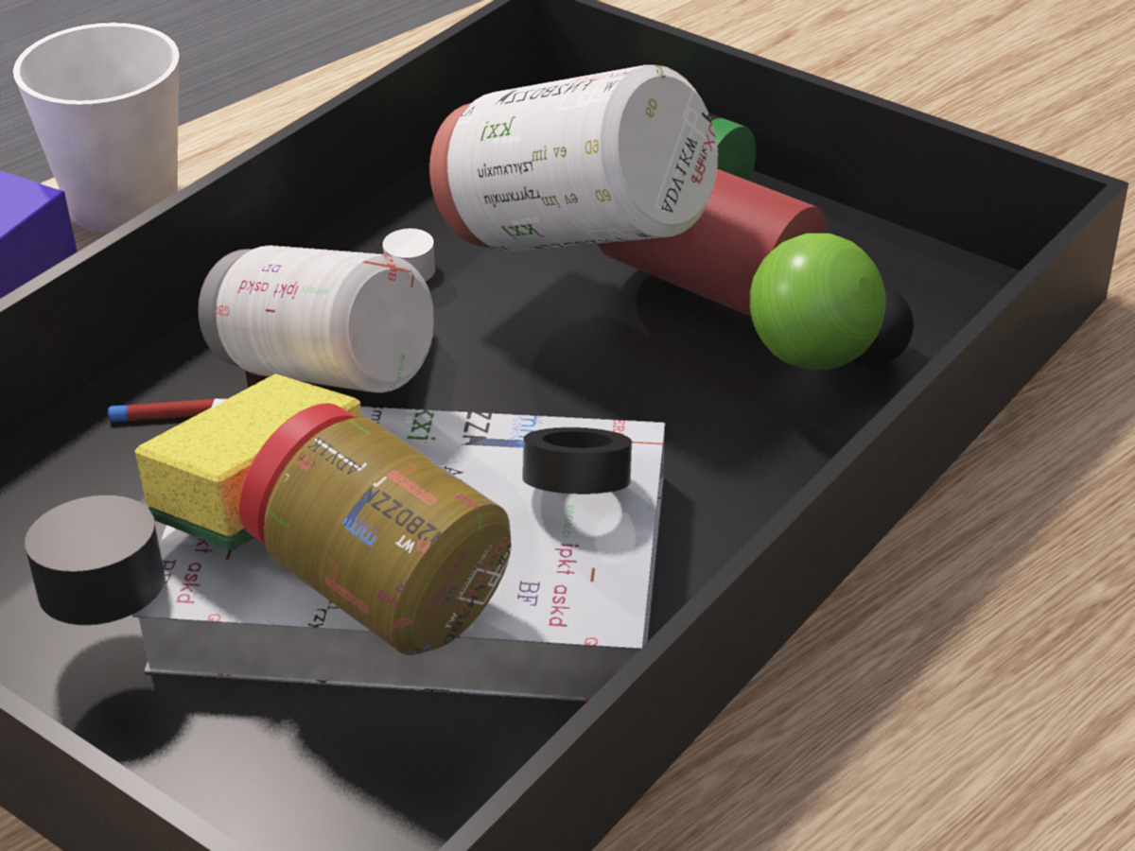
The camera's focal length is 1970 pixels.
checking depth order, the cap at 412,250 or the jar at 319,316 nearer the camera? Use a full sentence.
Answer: Of the cap at 412,250 and the jar at 319,316, nearest the camera position is the jar.
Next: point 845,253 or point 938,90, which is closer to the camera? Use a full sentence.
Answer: Comparing how far point 845,253 and point 938,90 are from the camera, the nearer is point 845,253.
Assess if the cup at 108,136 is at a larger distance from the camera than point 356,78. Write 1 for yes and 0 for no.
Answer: 0
